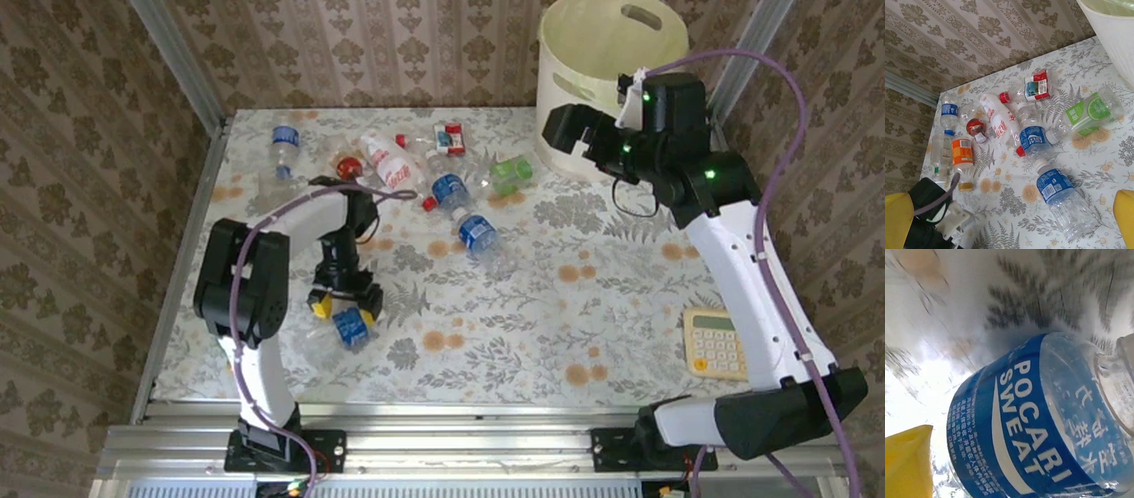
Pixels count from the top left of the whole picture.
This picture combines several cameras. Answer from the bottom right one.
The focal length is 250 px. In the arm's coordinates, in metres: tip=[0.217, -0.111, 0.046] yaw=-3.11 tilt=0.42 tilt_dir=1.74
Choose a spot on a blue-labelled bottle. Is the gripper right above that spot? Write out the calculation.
Blue-labelled bottle: pixel (1035, 422)
Where the gripper would land: (1029, 355)
Offset right in the picture ≈ 0.000 m
Offset up in the picture ≈ 0.032 m (as if seen from straight overhead; perspective puts the point's pixel below the landing spot)
Picture right, in the arm's axes = (cos(yaw), sin(yaw)) = (cos(-3.11), sin(-3.11)) = (-1.000, -0.032)
Picture up, in the arm's axes = (-sin(yaw), cos(yaw)) = (0.032, -1.000)
Move = offset right × picture right + offset up × picture up = 0.000 × (-1.000, -0.032) + 0.032 × (0.032, -1.000) = (0.001, -0.032) m
Target = tip + move = (0.217, -0.111) + (0.001, -0.032) = (0.218, -0.143) m
Distance to move = √(0.001² + (-0.032)²) = 0.032 m
Lined up (within 0.02 m)? 0.032 ≥ 0.02, so no
